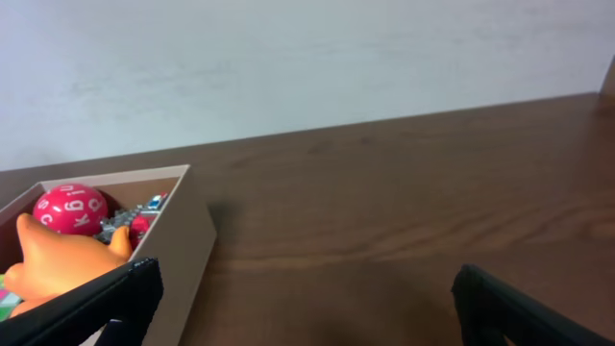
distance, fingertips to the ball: 327 mm
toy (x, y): (59, 259)
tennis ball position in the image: Can't see any tennis ball
